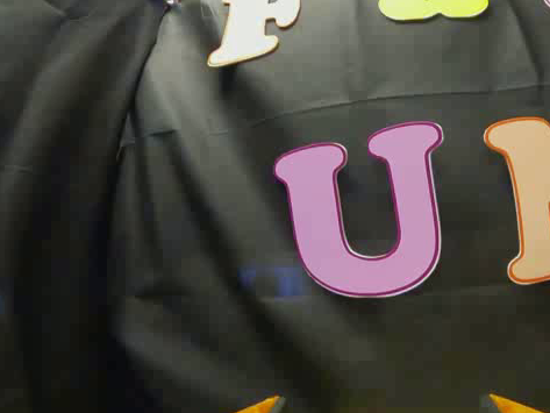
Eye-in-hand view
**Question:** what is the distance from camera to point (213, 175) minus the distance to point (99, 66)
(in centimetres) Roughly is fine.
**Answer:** -12 cm.

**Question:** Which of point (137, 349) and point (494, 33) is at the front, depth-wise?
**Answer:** Point (494, 33).

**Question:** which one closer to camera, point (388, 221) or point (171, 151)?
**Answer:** Point (388, 221).

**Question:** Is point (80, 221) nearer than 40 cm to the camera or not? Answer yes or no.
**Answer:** No.

